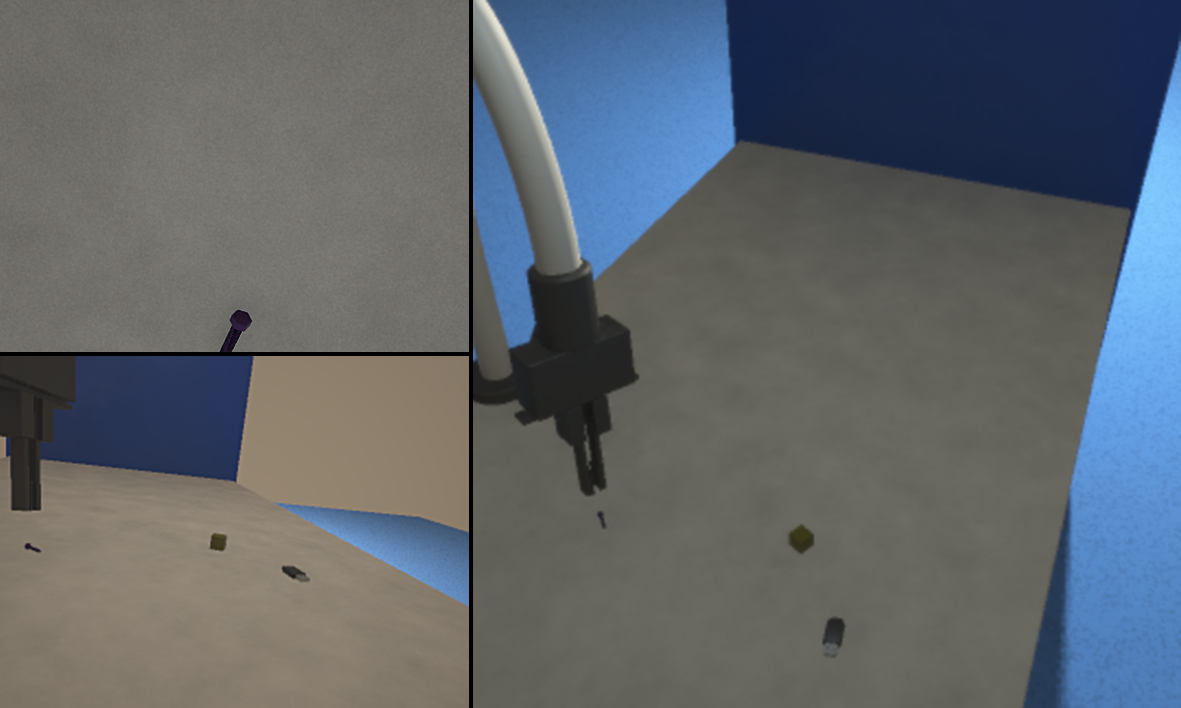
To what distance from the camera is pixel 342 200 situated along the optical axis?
118 millimetres

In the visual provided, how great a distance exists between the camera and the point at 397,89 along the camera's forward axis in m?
0.103

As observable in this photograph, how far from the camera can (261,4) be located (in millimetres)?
98

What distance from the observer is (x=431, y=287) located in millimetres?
129

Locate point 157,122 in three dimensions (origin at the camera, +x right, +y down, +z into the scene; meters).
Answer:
(-0.020, -0.014, 0.112)

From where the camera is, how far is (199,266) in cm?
13.3

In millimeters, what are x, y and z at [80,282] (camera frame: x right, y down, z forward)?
(-52, 36, 140)

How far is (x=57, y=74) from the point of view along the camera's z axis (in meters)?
0.108

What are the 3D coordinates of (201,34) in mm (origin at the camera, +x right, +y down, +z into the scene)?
(-8, -33, 101)

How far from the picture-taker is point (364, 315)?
13.6cm

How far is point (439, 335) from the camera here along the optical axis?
138mm

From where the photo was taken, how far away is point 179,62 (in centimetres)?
10.5
